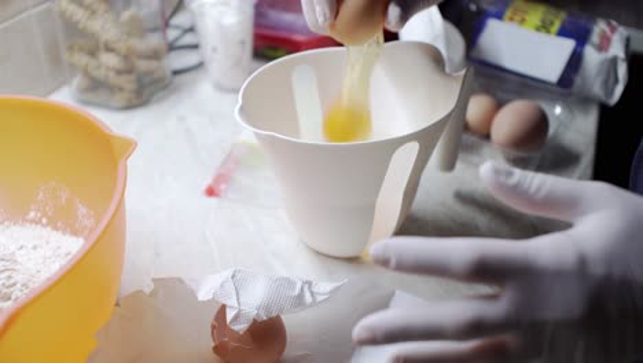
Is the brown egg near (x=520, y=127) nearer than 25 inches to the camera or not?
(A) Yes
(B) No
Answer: B
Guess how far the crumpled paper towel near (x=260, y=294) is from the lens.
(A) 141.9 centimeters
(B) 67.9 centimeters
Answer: B
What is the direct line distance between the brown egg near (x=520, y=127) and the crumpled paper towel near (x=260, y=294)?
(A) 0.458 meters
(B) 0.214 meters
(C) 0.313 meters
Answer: C
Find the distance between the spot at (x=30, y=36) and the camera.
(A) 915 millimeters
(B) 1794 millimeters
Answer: A
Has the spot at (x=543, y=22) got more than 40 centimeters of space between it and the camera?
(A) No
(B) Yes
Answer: B
